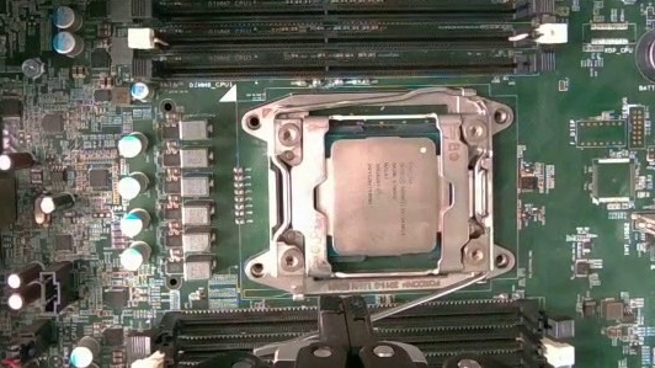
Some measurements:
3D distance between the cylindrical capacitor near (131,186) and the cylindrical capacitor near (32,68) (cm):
5.8
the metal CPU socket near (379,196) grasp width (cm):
4.5
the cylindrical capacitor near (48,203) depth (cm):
17.0
